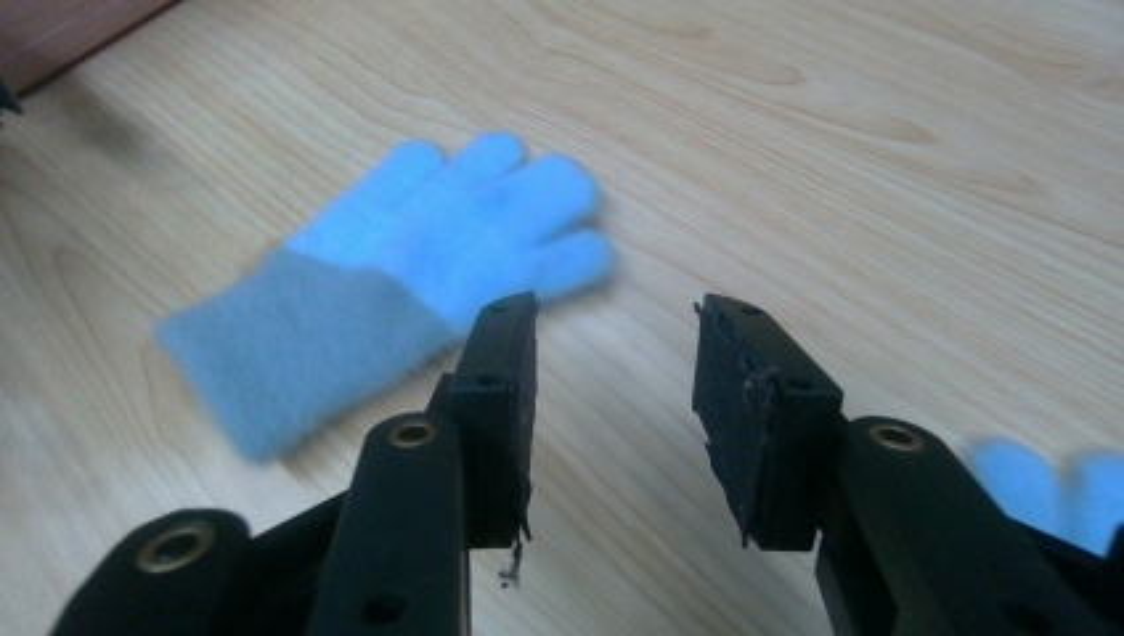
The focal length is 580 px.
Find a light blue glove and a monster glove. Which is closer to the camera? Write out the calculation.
Light blue glove: at (1074, 510), depth ≈ 13.4 cm
Monster glove: at (454, 231), depth ≈ 17.5 cm
Depths: 13.4 < 17.5
Answer: light blue glove
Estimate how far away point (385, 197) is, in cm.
19.0
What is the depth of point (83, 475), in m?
0.16
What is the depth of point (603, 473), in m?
0.15
